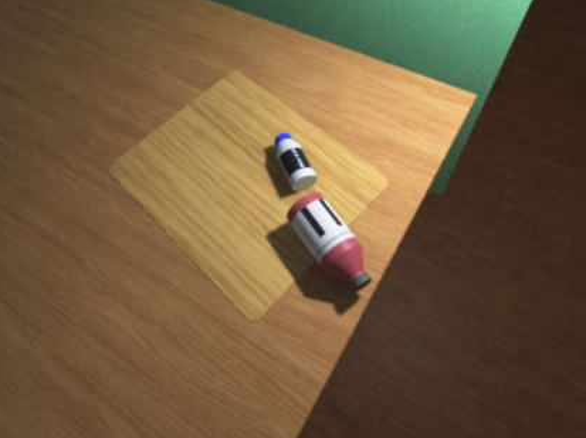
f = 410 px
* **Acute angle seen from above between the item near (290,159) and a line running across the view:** 67 deg
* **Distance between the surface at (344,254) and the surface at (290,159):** 191mm
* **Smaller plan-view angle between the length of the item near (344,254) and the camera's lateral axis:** 57 deg
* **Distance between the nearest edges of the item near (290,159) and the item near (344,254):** 39mm
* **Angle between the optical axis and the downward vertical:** 25 deg
